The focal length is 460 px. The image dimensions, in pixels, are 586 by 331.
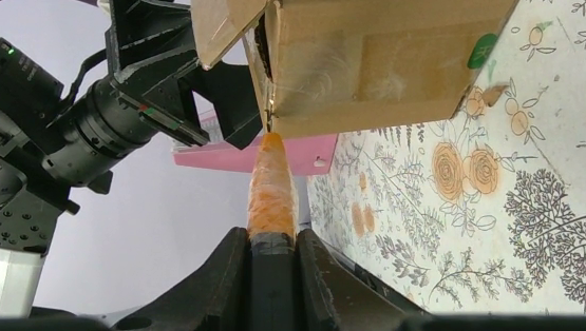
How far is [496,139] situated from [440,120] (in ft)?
0.20

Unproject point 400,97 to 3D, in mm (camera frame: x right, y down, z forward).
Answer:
(59, -37, 255)

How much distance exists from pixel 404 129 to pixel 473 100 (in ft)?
0.31

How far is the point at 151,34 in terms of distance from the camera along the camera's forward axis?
294mm

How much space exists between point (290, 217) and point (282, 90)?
11.1 centimetres

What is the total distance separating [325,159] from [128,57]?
34.3cm

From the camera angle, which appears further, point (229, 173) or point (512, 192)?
point (229, 173)

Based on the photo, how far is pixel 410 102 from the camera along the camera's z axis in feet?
0.86

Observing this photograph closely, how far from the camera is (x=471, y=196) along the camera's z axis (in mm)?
282

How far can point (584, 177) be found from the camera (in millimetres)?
196

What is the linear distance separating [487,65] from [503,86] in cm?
1.8

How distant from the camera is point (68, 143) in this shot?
0.34 metres

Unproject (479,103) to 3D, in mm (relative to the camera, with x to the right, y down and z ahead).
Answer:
(105, -35, 263)

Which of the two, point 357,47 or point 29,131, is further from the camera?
point 29,131

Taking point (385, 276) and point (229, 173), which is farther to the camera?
point (229, 173)

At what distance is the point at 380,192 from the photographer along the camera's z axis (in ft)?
1.42

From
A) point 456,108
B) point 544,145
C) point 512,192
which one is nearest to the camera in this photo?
point 544,145

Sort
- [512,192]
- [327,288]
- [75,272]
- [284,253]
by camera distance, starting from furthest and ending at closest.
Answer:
1. [75,272]
2. [512,192]
3. [284,253]
4. [327,288]

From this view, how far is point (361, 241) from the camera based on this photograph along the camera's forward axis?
51.0 cm

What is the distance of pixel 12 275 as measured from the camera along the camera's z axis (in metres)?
0.39

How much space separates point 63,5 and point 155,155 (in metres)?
0.30

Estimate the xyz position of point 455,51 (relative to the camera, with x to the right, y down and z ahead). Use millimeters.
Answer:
(83, -58, 238)

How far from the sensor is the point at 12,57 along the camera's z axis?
0.31 meters
